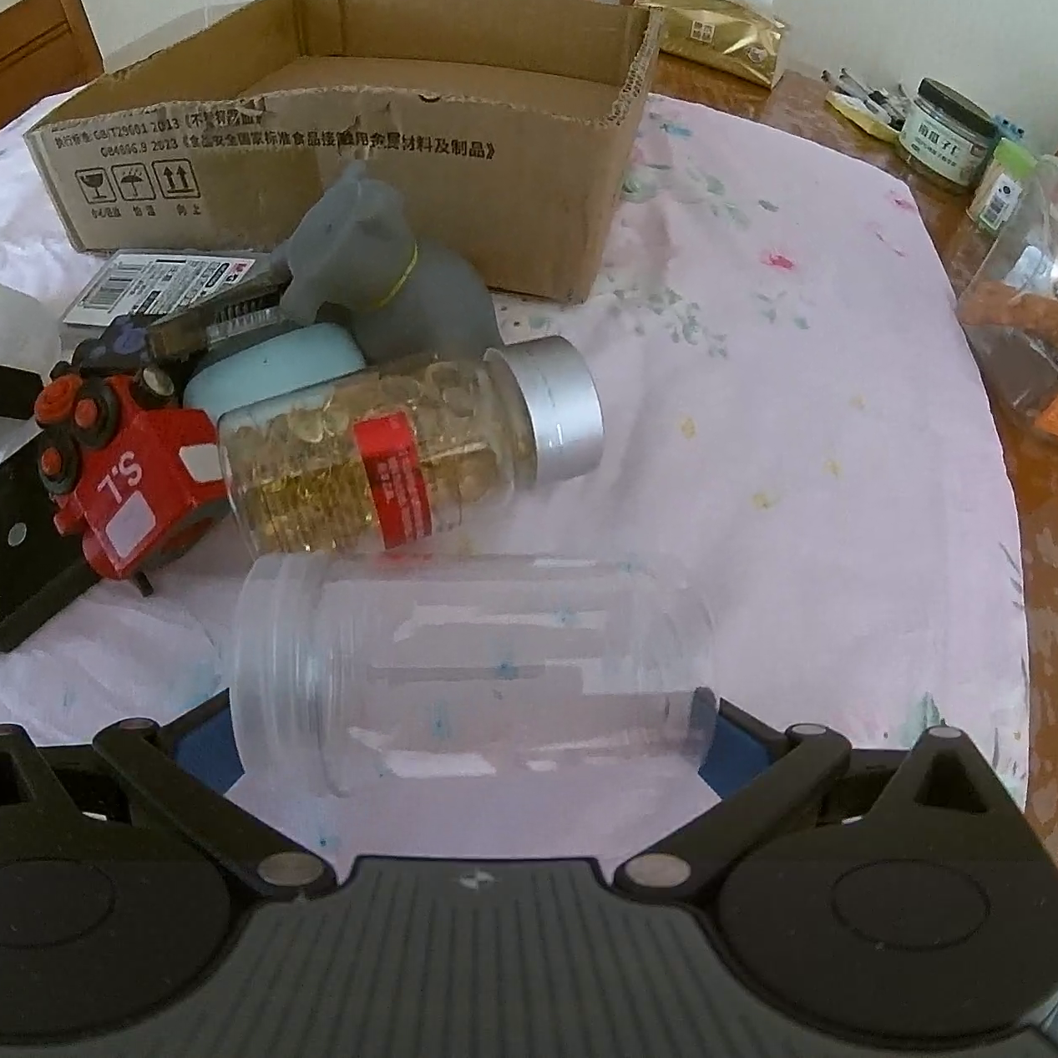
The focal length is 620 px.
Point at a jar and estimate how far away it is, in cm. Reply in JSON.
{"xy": [382, 457], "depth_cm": 13.6}
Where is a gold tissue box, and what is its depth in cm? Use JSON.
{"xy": [707, 42], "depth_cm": 36.1}
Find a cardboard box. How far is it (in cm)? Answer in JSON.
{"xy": [498, 106], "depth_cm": 14.7}
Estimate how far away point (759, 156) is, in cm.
29.4
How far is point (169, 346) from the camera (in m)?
0.156
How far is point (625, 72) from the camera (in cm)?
30.3
